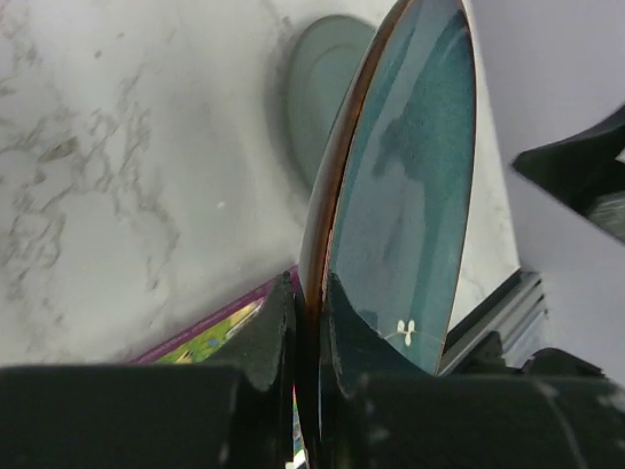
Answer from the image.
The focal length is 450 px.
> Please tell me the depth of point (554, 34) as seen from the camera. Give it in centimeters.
66.9 centimeters
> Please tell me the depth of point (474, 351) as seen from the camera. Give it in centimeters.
61.1 centimeters
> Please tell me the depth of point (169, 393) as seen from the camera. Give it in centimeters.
3.3 centimeters
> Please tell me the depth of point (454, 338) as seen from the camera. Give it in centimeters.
59.0 centimeters
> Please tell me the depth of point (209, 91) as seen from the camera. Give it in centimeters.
35.1 centimeters
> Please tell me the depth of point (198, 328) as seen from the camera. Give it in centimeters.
32.3 centimeters
